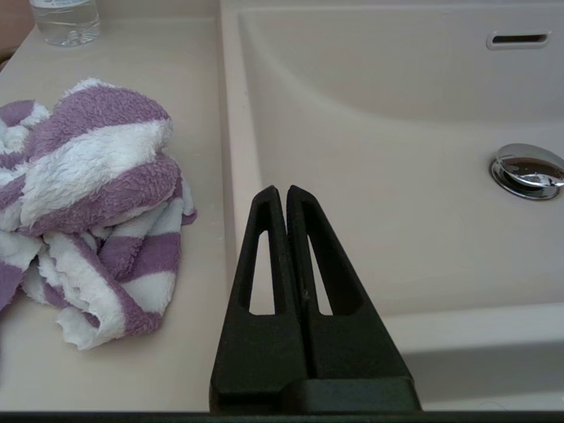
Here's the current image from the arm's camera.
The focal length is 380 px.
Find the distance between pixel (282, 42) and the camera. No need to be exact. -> 39 centimeters
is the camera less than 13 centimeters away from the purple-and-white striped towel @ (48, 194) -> no
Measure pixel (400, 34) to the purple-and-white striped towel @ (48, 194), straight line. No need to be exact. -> 38 centimeters
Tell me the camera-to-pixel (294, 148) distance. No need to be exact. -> 38 centimeters
